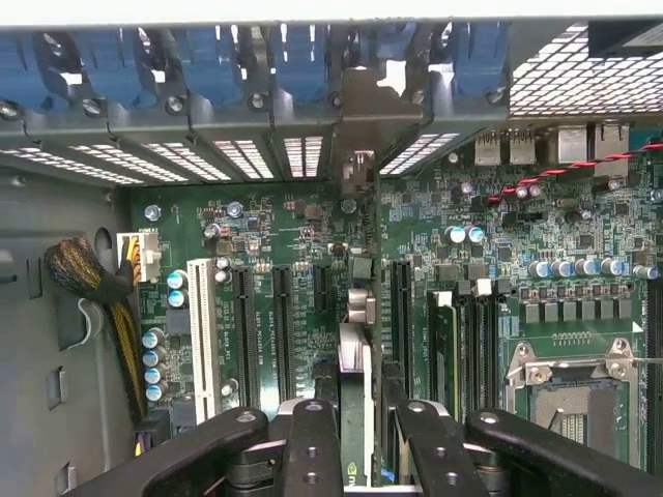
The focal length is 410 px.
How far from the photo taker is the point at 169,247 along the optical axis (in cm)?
20.9

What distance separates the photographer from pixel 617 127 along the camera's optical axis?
0.615 ft

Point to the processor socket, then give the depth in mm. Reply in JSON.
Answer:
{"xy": [575, 384], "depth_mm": 222}

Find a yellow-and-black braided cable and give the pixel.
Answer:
(94, 281)

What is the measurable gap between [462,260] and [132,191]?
0.176 meters

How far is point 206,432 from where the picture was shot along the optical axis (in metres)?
0.095

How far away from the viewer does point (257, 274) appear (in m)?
0.212

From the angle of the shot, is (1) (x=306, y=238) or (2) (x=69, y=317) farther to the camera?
(1) (x=306, y=238)

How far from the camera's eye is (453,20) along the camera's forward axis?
0.065 meters

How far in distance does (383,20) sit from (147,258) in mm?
163

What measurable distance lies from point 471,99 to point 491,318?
0.141 m

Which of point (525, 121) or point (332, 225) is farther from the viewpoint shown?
point (332, 225)

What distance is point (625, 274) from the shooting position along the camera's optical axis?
0.730 ft

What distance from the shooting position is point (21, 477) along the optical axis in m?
0.133

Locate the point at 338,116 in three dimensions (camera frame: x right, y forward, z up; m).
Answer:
(0.002, 0.104, 0.035)

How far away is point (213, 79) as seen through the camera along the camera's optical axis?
9.0 centimetres

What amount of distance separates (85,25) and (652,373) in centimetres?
29.1

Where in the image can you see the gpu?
(354, 362)

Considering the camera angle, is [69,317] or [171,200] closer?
[69,317]

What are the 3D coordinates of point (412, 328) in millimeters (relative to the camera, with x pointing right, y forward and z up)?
(44, 217, -40)
